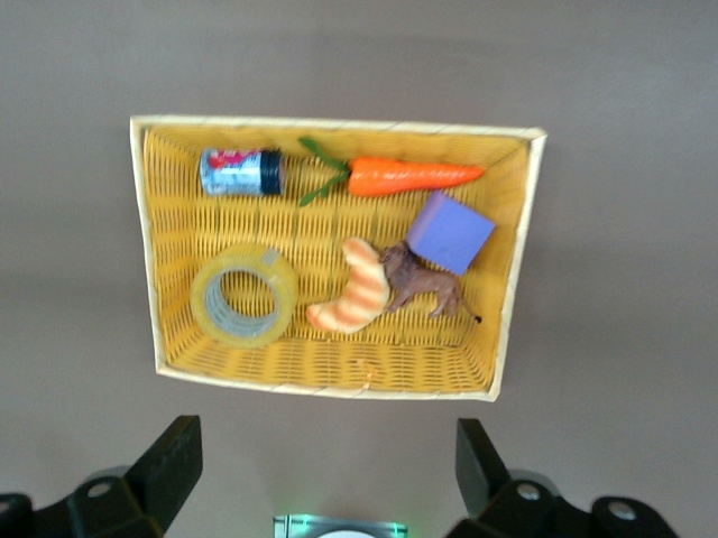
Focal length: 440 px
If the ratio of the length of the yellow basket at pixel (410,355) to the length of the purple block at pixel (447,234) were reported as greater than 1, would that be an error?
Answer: No
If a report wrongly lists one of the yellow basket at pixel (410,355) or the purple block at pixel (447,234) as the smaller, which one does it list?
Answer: The yellow basket
